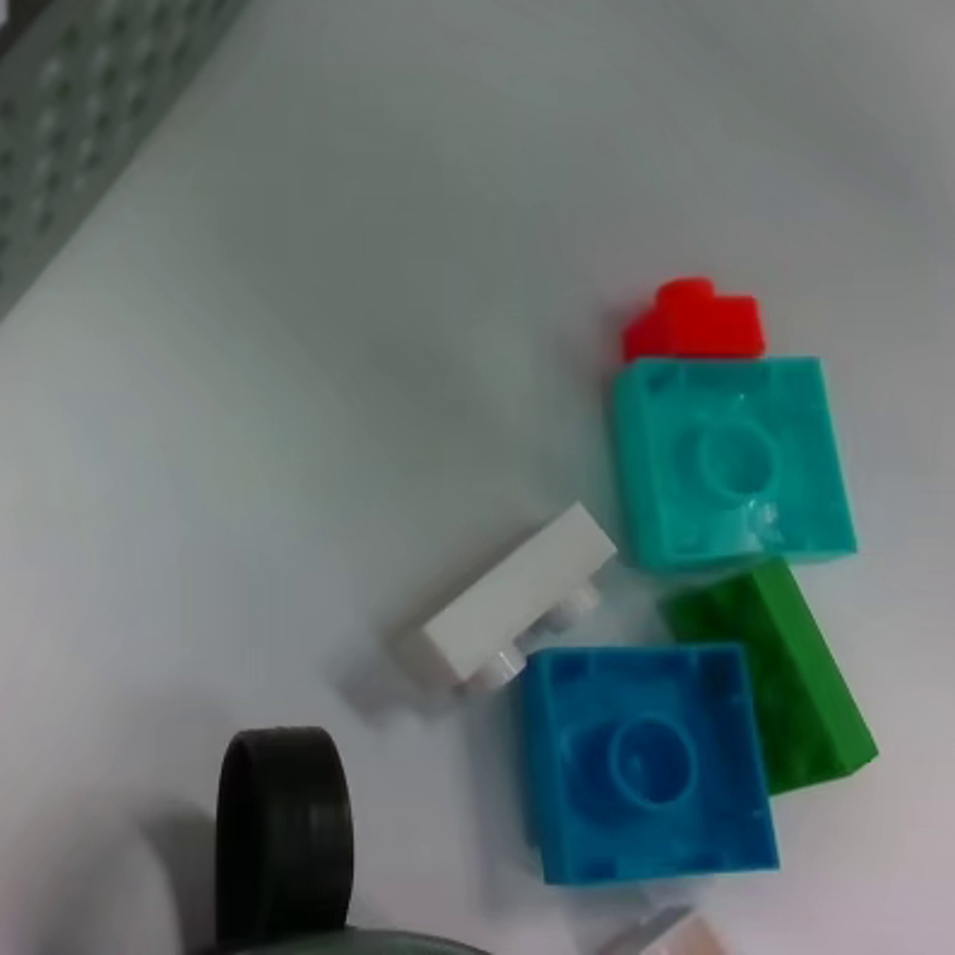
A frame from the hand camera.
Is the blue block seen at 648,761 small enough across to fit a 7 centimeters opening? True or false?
true
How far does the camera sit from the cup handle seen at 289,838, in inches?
6.3 inches, roughly.
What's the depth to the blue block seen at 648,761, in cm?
The depth is 20.9 centimeters.
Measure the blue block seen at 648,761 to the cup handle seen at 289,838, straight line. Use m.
Best guess: 0.070 meters.
